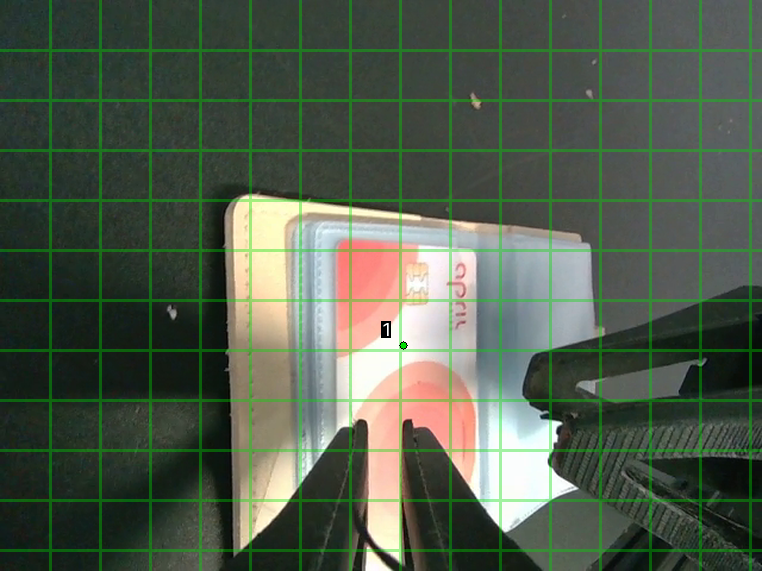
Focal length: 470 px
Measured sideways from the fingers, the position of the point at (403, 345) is 0.5 centimetres to the right.
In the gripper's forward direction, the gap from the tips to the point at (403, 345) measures 3.4 centimetres.
